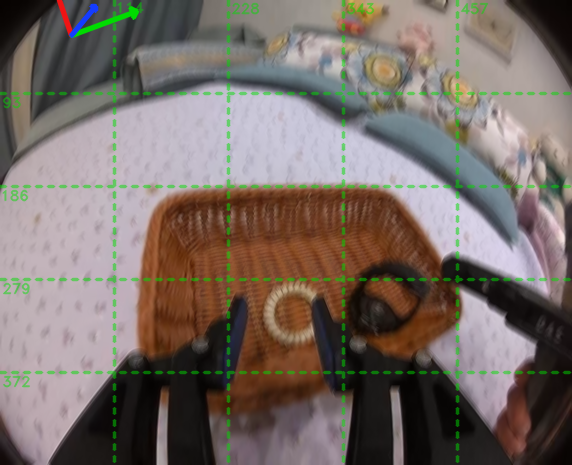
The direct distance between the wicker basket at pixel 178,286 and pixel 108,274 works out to 0.097 m.
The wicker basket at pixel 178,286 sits 0.172 m from the camera.
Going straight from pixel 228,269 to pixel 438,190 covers 0.553 m.
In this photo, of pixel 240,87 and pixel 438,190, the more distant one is pixel 240,87.
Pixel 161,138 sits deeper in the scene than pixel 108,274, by 0.198 m.
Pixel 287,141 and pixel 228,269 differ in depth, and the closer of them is pixel 228,269.
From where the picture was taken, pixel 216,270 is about 0.209 m away.
